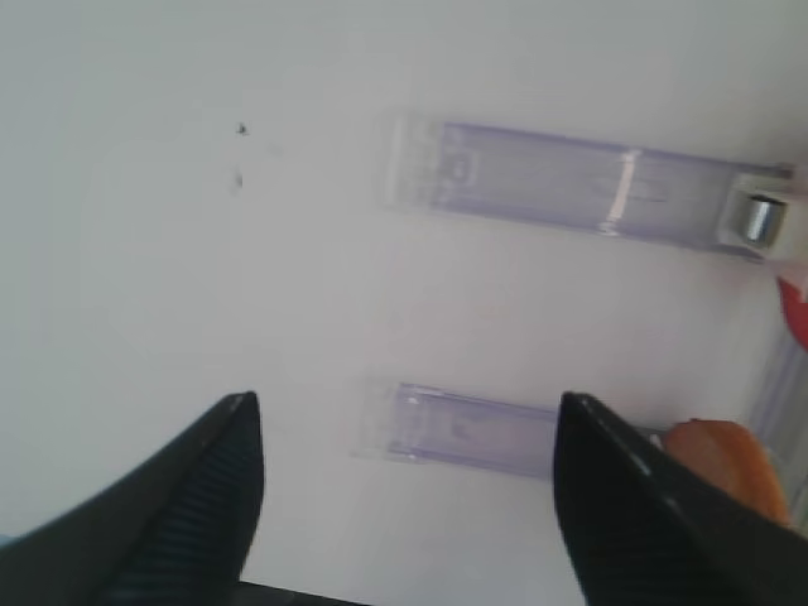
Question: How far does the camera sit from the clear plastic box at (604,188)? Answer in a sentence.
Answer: The camera is separated from the clear plastic box at (604,188) by 9.4 inches.

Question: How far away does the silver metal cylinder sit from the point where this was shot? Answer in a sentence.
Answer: By my estimate, the silver metal cylinder is 8.2 inches from the camera.

